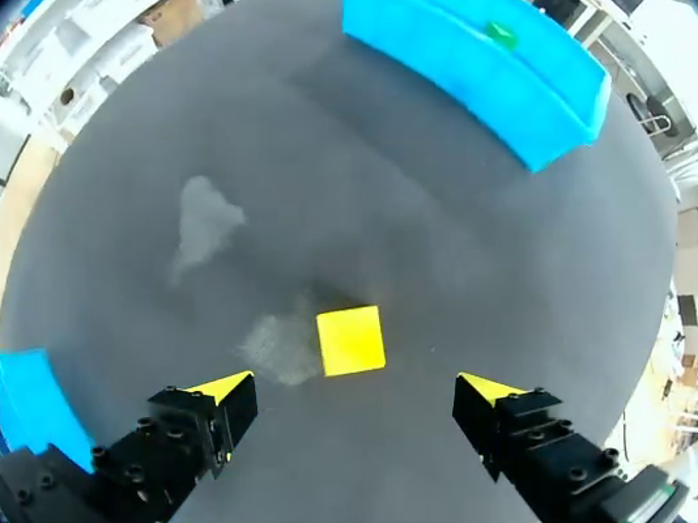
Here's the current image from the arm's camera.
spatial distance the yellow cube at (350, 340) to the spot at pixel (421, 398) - 7.1 cm
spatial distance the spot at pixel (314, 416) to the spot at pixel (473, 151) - 21.8 cm
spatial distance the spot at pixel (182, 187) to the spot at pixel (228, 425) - 16.5 cm
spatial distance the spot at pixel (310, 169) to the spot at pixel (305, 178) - 0.7 cm
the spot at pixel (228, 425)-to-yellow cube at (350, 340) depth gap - 5.2 cm
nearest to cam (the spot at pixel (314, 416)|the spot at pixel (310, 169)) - the spot at pixel (314, 416)
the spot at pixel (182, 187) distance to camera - 16.9 cm
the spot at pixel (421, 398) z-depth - 15.4 cm
